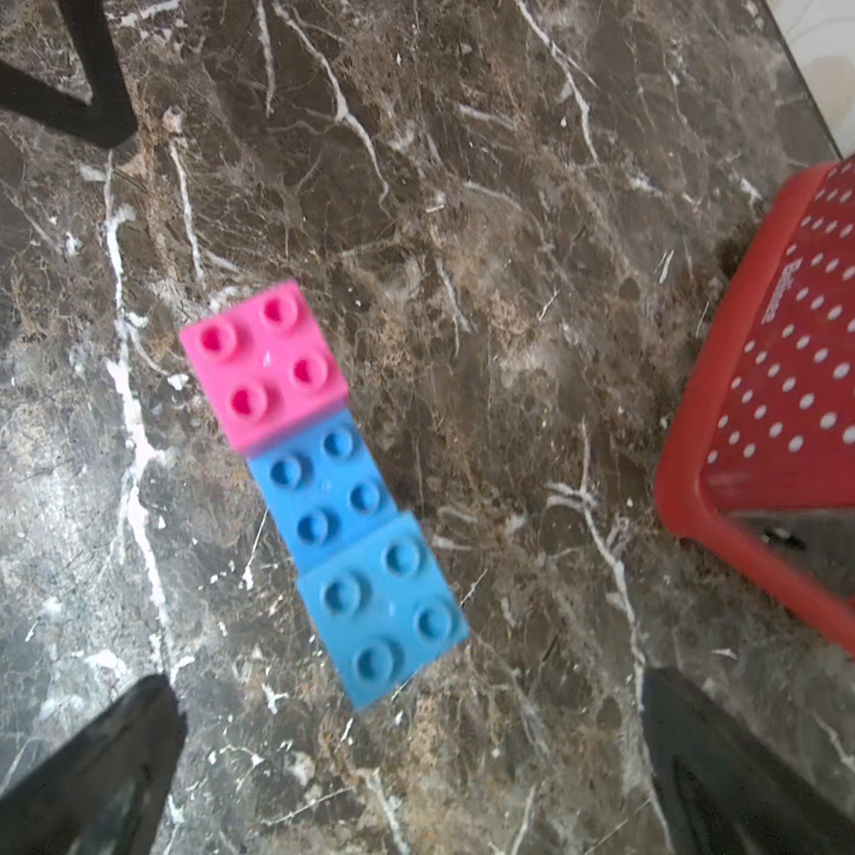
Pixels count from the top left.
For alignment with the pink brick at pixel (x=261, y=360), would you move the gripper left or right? In this image, the pink brick at pixel (x=261, y=360) sits on the gripper's left.
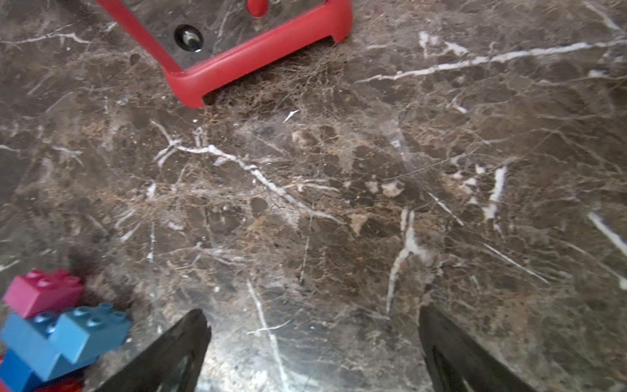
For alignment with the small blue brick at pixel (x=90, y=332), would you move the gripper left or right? In this image, the small blue brick at pixel (x=90, y=332) sits on the gripper's left.
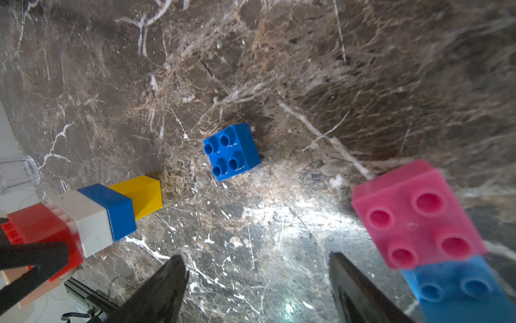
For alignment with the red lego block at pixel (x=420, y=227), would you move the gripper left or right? In this image, the red lego block at pixel (x=420, y=227) sits on the gripper's right.
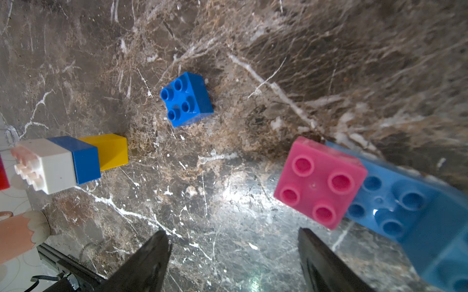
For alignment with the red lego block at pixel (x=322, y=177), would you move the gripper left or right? In this image, the red lego block at pixel (x=322, y=177) sits on the gripper's right.
